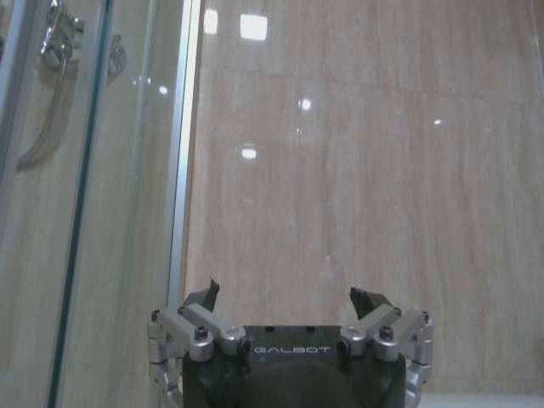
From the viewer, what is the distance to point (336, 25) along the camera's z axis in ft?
2.724

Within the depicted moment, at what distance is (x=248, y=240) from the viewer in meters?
0.667

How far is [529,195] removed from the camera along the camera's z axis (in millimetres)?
764

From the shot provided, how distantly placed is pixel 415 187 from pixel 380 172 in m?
0.099

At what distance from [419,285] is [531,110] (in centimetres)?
58.2

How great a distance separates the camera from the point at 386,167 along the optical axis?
745 millimetres

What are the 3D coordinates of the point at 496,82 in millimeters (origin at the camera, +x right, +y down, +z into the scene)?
(693, -290, 840)

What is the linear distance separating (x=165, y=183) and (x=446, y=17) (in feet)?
3.073

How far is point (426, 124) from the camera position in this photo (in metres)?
0.788

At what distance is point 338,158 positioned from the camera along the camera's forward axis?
73.9cm

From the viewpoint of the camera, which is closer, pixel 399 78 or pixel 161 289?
pixel 161 289

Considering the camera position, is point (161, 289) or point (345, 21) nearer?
point (161, 289)

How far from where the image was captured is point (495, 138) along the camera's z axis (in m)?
0.797

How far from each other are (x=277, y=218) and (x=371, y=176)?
26.9 centimetres

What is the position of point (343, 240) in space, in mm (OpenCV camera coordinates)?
(176, 60, 687)

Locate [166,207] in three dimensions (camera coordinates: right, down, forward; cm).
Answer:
(-24.5, 0.0, 63.2)

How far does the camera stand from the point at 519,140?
803 mm

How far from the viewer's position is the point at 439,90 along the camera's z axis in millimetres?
817

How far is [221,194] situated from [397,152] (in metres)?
0.486

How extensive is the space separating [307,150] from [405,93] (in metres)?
0.338
